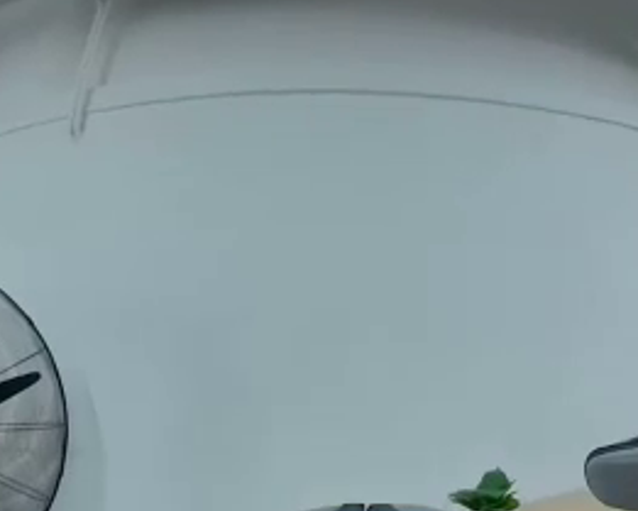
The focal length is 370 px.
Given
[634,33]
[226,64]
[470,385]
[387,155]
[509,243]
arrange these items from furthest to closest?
[634,33] → [226,64] → [387,155] → [509,243] → [470,385]

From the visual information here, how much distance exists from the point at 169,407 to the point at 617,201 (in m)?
1.61

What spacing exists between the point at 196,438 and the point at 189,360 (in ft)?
0.65

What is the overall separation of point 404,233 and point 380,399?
0.47 metres

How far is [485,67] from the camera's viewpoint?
53.09 inches

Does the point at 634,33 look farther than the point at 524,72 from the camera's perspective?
Yes

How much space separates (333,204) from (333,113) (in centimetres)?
34.7

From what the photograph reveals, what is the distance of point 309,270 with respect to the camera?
992mm

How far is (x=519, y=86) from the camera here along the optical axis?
1.32m

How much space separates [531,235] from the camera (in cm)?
105.3

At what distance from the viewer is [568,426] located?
2.700 feet

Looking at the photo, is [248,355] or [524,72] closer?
[248,355]

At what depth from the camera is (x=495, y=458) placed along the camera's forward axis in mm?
795

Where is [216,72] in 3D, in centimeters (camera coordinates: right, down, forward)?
(-36.8, -66.1, 128.6)

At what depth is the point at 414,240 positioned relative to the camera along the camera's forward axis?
40.64 inches

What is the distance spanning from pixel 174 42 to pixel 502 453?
179.8cm

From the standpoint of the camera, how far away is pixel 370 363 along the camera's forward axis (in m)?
0.90

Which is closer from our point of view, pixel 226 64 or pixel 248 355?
pixel 248 355

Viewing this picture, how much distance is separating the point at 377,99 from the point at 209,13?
32.80 inches

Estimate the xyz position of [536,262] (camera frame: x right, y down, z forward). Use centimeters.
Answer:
(65.8, 0.4, 101.7)

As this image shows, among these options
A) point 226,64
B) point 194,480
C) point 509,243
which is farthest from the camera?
point 226,64

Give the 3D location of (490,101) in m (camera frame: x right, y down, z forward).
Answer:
(0.616, -0.591, 1.271)

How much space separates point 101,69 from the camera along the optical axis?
131.7cm
